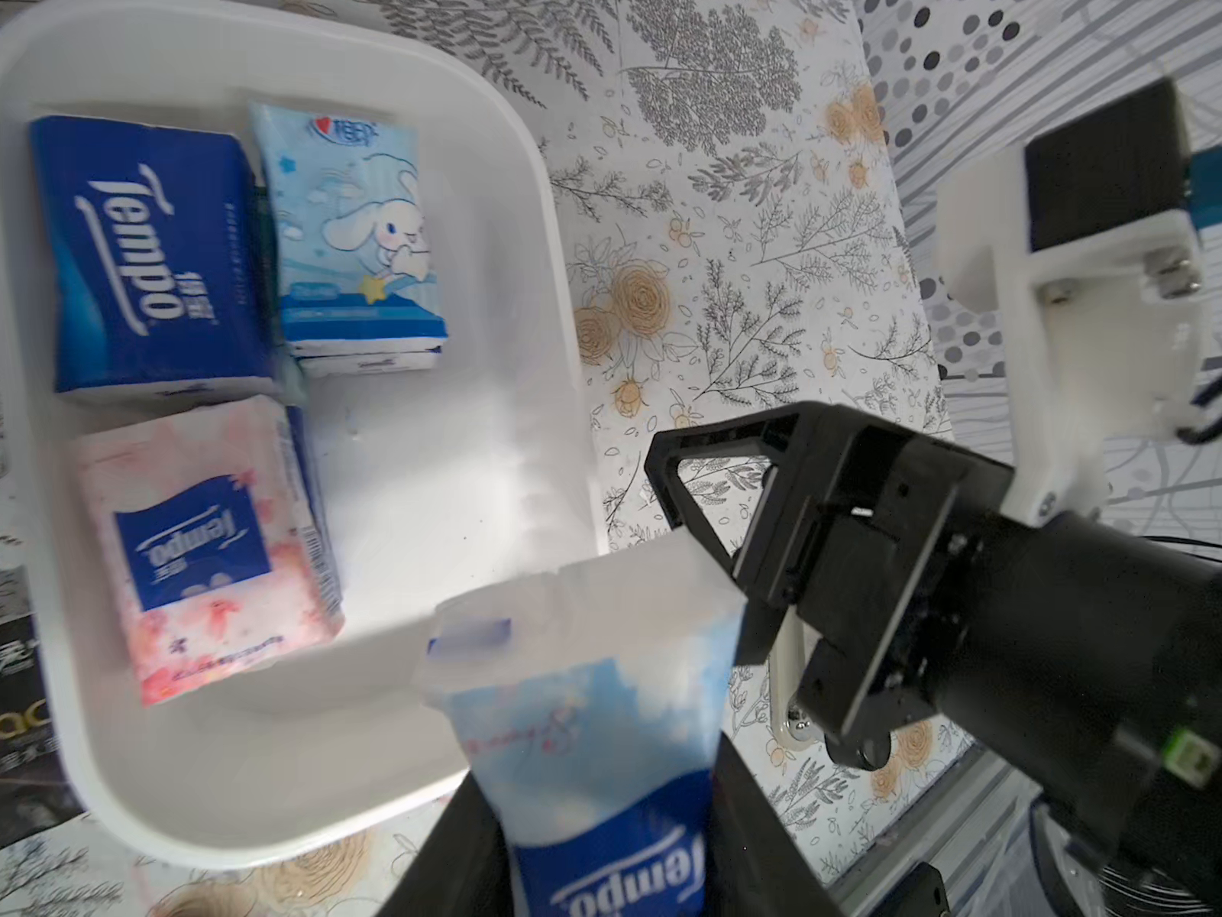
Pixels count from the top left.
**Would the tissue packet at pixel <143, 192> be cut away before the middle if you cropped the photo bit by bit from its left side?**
Yes.

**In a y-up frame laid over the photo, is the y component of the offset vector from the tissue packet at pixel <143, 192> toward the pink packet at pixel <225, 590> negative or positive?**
Negative.

